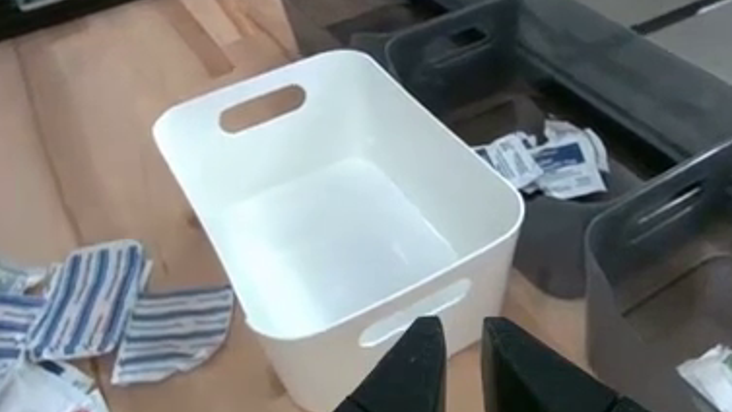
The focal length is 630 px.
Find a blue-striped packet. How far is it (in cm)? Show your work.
Pixel: (179, 321)
Opposite edges: (123, 340), (227, 331)
Size in pixels = √((227 − 123)² + (340 − 331)²) = 104 px
Actual size ≈ 5.8 cm
Distance from the camera = focal length × actual size ÷ size in pixels = 630 × 5.8 ÷ 104 = 35.1 cm
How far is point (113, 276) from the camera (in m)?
0.38
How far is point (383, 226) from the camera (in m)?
0.40
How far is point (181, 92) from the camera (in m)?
0.53
